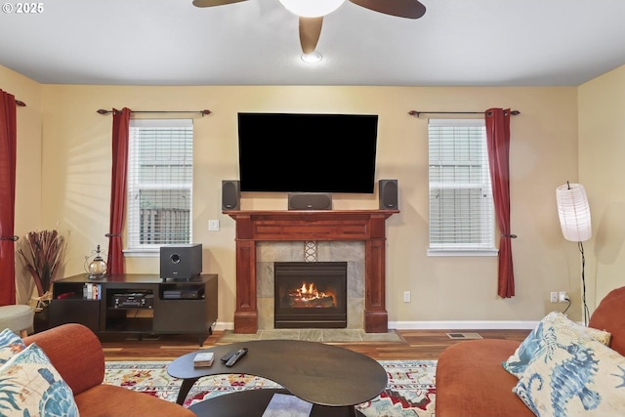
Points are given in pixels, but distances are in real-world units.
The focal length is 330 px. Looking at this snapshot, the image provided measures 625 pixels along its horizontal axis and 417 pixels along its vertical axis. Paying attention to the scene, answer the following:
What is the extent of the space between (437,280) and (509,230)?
0.96m

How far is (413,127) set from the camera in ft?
12.4

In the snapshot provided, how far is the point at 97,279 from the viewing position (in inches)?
131

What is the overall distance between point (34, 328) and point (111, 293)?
3.08 ft

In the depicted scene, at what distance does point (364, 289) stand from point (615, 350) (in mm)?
2371

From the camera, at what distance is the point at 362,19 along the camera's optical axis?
2.52 meters

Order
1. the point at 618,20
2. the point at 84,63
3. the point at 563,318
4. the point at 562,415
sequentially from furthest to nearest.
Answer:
the point at 84,63 > the point at 618,20 > the point at 563,318 > the point at 562,415

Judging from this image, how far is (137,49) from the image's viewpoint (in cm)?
294

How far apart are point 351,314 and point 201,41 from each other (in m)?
3.07

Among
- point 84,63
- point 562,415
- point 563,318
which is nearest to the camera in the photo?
point 562,415

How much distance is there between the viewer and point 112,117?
12.2 ft

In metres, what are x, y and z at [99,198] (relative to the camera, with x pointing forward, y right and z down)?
(3.74, -2.42, -0.11)

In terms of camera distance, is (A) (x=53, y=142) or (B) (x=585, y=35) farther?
(A) (x=53, y=142)

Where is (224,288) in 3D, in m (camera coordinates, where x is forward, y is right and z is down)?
(3.74, -1.00, 0.91)

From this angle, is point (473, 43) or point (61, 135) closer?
point (473, 43)

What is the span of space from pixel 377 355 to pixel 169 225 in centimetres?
263

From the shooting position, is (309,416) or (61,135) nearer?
(309,416)

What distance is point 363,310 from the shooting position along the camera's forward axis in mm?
3664

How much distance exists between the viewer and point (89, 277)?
3.37 m

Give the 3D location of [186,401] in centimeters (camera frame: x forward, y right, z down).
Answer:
(221, -85, 129)

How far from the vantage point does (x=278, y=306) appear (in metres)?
3.71

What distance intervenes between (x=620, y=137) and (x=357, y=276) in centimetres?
301

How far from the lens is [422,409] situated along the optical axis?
2143 mm
